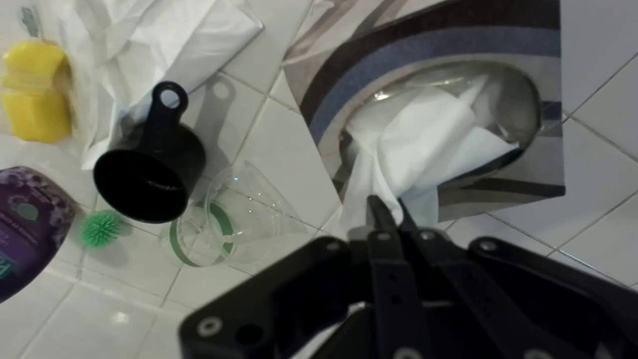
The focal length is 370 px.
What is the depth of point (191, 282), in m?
0.47
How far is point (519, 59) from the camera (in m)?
0.15
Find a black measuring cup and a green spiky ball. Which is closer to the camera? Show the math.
Black measuring cup: at (149, 170), depth ~ 34.9 cm
Green spiky ball: at (100, 229), depth ~ 38.5 cm
Compare the depths: 34.9 < 38.5
Closer to the camera: black measuring cup
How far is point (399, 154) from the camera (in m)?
0.16
